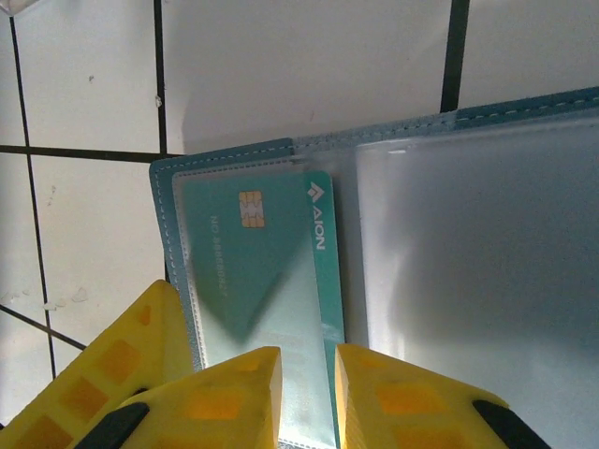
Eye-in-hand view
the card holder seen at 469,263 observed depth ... 8.5 centimetres
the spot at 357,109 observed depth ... 9.9 centimetres
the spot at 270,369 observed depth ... 7.6 centimetres
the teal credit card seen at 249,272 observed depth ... 11.6 centimetres
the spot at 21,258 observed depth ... 20.9 centimetres
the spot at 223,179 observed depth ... 11.5 centimetres
